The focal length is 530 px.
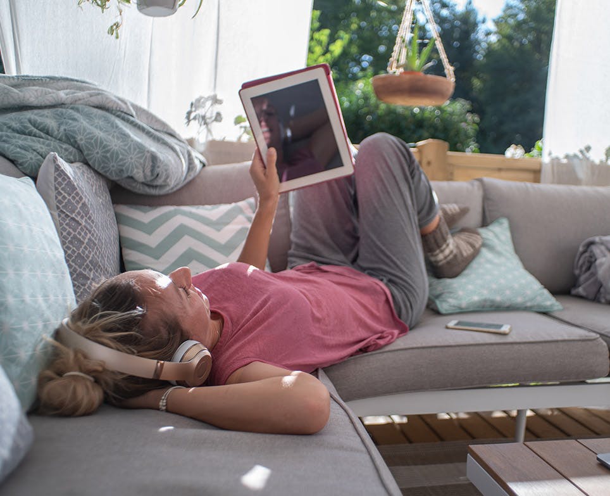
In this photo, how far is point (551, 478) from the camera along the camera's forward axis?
0.82 m

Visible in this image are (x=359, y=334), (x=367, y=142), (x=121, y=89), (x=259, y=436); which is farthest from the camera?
(x=121, y=89)

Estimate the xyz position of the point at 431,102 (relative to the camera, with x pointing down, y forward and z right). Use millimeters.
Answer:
(-771, 2793, 669)

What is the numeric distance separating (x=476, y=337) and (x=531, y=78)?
8.35 m

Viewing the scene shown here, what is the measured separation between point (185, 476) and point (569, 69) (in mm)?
2852

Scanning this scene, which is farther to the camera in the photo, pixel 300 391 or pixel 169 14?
pixel 169 14

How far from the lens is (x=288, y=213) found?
1.97m

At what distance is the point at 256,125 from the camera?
154 cm

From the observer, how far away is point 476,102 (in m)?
8.88

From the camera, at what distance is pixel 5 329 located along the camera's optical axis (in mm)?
799

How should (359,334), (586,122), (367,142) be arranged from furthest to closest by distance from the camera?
(586,122), (367,142), (359,334)

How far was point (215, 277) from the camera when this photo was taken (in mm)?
1331

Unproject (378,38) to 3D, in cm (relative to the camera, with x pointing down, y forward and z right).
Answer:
(-353, 891, 125)

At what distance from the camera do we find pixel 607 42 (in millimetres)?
2654

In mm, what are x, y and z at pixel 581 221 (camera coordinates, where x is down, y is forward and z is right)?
(-114, 2254, 1181)

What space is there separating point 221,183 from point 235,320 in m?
0.85

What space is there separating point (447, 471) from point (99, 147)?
1.46 metres

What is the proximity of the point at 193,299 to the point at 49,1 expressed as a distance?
1.63 meters

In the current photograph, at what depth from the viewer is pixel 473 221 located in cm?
224

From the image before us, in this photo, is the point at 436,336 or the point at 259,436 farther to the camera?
the point at 436,336

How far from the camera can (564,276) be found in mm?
2213

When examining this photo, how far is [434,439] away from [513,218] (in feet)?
3.18
